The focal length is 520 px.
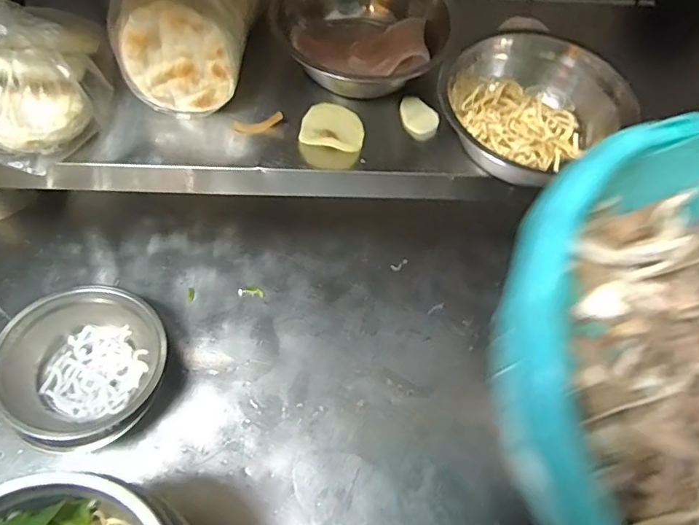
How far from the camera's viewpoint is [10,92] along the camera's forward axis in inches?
18.13

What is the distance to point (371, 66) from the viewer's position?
0.567m

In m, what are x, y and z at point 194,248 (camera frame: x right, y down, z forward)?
(-0.240, -0.022, 0.791)

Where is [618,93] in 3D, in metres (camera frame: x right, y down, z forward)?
(0.253, -0.159, 0.496)

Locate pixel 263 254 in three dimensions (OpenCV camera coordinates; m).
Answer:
(-0.131, -0.011, 0.787)

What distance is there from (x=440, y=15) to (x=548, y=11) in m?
0.265

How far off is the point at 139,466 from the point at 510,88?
24.66 inches

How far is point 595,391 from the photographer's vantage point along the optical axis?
0.339 meters

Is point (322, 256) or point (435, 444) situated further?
point (322, 256)

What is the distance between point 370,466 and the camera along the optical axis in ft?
2.153

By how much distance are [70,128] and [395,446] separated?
1.711 feet

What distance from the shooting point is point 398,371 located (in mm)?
721

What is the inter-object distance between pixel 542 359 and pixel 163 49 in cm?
42.9

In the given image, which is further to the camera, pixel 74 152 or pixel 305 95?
pixel 305 95

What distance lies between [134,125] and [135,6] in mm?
117

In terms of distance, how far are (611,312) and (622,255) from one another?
40 mm

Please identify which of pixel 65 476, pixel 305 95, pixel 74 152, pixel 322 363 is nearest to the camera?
pixel 65 476

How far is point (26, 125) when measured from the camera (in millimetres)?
463

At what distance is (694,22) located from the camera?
25.27 inches

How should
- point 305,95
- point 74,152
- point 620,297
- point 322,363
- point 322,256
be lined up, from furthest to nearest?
point 322,256 → point 322,363 → point 305,95 → point 74,152 → point 620,297

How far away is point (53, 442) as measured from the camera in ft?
1.934

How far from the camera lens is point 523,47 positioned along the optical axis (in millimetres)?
515

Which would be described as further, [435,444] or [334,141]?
[435,444]
